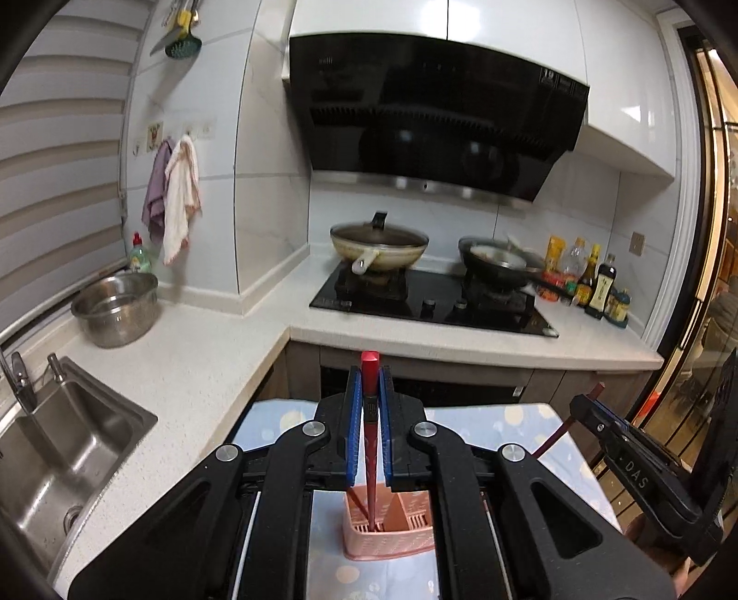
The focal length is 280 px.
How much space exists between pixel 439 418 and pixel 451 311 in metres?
0.388

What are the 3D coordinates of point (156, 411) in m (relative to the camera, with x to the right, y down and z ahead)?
(-0.372, 0.194, 0.361)

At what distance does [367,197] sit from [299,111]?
454 millimetres

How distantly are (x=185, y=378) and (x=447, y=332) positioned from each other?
624 mm

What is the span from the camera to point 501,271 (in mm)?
787

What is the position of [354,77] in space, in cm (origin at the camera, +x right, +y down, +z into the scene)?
(-4.4, -61.9, 61.6)

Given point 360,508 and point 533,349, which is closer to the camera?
point 360,508

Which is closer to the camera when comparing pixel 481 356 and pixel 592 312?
pixel 481 356

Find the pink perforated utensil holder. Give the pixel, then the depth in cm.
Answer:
(390, 536), 20.5 cm

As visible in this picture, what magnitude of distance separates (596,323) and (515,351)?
21.69 inches

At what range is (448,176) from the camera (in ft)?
3.120

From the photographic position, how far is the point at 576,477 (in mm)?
357

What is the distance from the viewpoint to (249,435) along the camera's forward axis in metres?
0.430

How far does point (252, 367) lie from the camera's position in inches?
20.47

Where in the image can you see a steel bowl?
(116, 307)

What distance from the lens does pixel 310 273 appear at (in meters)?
1.010

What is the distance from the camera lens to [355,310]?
0.778 meters

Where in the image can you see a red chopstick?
(370, 443)

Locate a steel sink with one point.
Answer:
[56, 466]

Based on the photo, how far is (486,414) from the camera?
0.517m

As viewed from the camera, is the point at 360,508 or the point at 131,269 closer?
the point at 360,508
